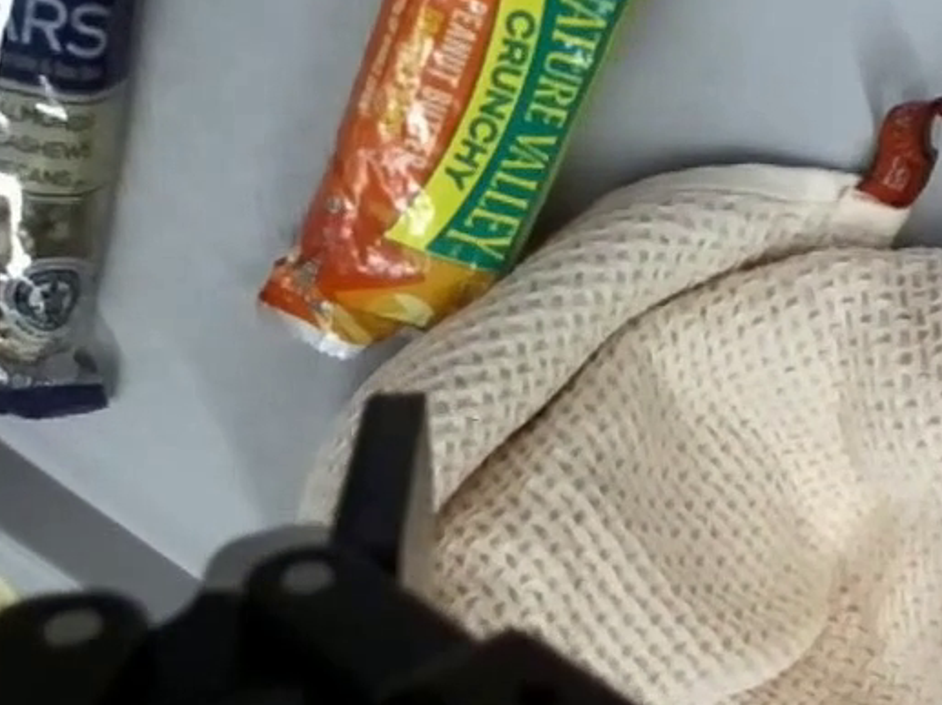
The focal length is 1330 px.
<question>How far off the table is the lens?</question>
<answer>approx. 25.7 cm</answer>
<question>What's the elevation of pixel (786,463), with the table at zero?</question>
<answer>approx. 1.7 cm</answer>
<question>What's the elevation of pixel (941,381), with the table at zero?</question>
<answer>approx. 3.7 cm</answer>
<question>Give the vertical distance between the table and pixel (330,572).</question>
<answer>approx. 17.0 cm</answer>
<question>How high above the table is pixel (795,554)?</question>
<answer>approx. 2.4 cm</answer>
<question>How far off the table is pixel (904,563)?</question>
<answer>approx. 3.0 cm</answer>
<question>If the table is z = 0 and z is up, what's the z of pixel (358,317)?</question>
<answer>approx. 2.2 cm</answer>
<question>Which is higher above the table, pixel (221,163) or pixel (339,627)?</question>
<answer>pixel (339,627)</answer>
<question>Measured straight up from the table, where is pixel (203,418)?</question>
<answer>approx. 0.0 cm</answer>
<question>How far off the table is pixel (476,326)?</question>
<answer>approx. 3.8 cm</answer>
